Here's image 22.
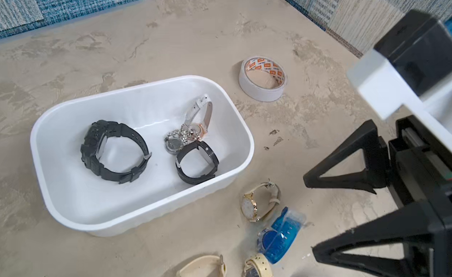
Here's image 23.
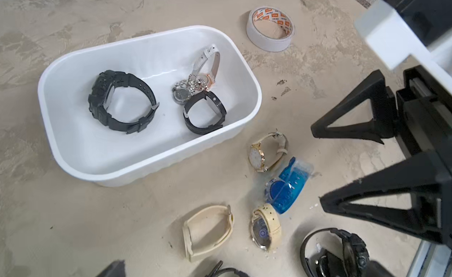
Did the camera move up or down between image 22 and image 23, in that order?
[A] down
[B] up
A
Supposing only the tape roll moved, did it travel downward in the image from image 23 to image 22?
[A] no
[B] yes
B
